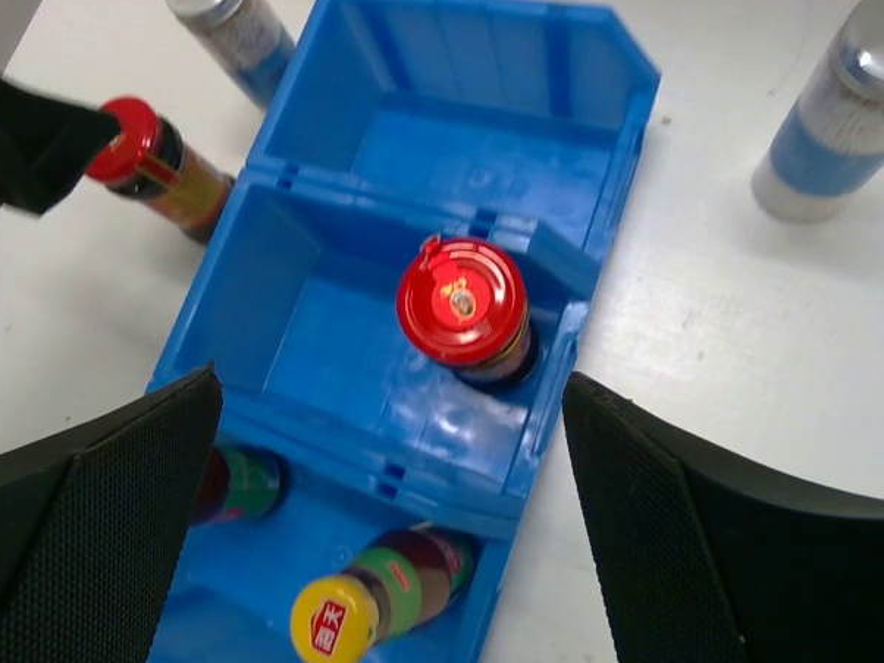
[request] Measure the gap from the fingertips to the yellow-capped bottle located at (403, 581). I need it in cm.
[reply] 15.0 centimeters
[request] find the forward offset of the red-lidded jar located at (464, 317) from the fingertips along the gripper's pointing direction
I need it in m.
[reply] 0.102 meters
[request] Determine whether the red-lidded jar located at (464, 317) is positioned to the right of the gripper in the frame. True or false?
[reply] true
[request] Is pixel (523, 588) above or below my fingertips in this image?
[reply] below
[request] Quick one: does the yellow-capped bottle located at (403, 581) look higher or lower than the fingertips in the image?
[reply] lower
